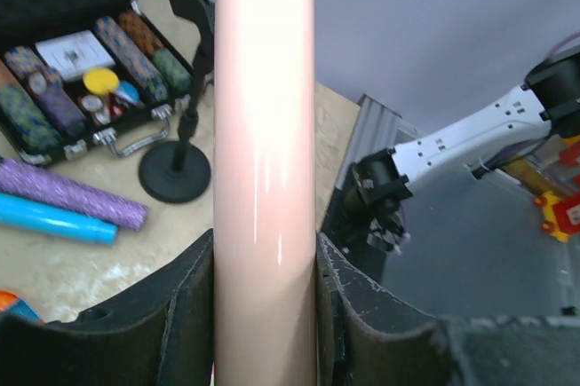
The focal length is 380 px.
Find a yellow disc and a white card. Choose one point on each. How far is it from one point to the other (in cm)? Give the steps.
Yellow disc: pixel (99, 79), depth ~ 60.0 cm
White card: pixel (73, 53), depth ~ 60.3 cm
Gap across the image ~ 6.1 cm
Depth gap = 60.3 - 60.0 = 0.3 cm
Total distance = sqrt(gap across the image**2 + depth gap**2) = sqrt(6.1**2 + 0.3**2) = 6.1 cm
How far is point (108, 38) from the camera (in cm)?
63.0
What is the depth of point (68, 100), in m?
0.542
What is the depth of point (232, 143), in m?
0.112
